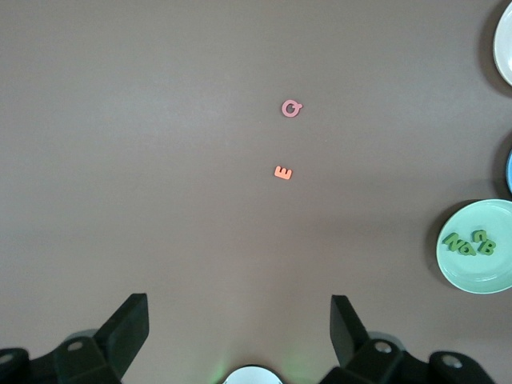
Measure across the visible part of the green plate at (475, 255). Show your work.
True size ≈ 18.8 cm
Opposite edges: (474, 203), (474, 293)
Size in pixels = 293 − 203 = 90 px
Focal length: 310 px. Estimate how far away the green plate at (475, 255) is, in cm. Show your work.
Depth = focal length × true size / size in pixels = 310 × 18.8 / 90 = 64.8 cm
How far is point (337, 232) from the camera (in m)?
0.651
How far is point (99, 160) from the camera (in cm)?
65.1
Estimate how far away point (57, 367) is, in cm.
9.6
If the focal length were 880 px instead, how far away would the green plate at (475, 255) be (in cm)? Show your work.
Depth = focal length × true size / size in pixels = 880 × 18.8 / 90 = 183.8 cm
